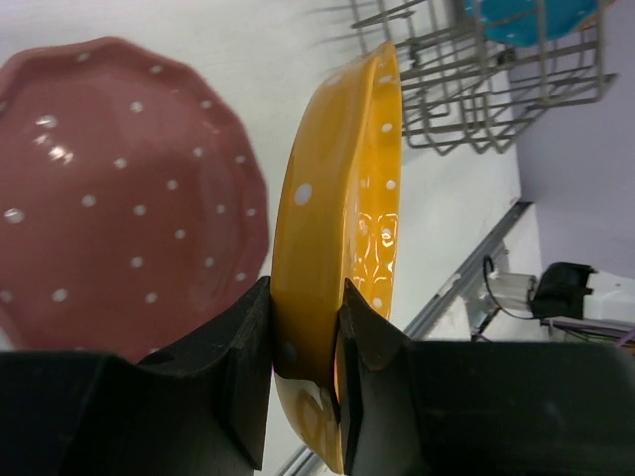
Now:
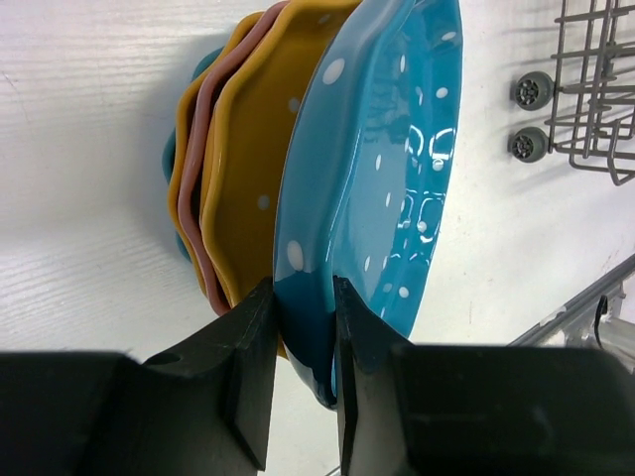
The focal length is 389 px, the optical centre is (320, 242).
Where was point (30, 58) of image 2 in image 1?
out of view
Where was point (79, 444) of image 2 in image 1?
on the gripper
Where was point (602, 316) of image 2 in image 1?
[491, 274]
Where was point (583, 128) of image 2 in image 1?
[416, 110]
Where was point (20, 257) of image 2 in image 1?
out of view
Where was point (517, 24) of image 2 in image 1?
[325, 35]
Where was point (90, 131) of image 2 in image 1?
out of view
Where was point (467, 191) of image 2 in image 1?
hidden
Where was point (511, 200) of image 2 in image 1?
hidden
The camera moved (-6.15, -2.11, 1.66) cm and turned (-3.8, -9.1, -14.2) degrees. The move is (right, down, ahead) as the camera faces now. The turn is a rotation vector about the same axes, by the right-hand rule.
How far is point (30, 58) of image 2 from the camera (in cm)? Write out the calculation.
Match in image 1: out of view, so can't triangulate
Depth by eye ≈ 17.6 cm
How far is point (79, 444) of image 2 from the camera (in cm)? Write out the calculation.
Match in image 1: it moves with the camera, so can't triangulate
Depth by eye ≈ 3.3 cm
